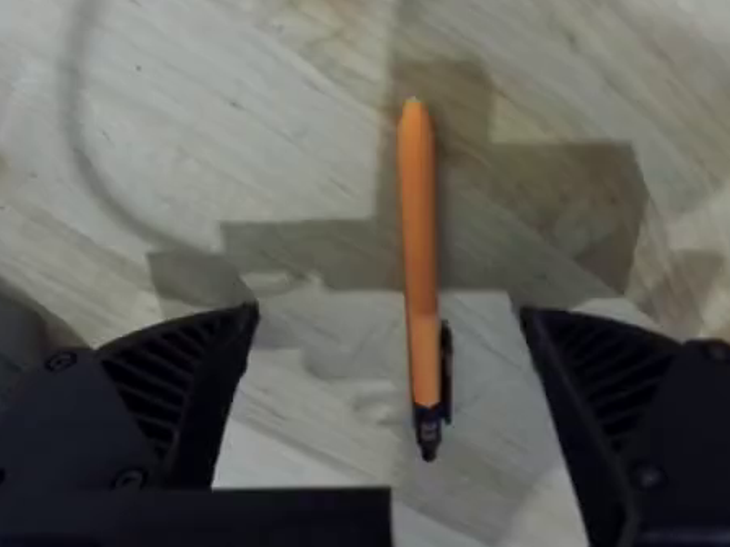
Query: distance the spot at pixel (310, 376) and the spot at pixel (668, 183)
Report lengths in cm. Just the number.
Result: 14.0
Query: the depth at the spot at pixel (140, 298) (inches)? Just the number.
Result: 8.3
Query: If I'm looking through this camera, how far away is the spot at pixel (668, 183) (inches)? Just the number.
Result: 7.0
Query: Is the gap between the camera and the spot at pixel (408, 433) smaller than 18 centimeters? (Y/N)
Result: N
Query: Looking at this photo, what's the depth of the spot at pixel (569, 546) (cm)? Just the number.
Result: 28.2
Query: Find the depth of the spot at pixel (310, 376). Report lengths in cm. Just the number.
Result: 22.8
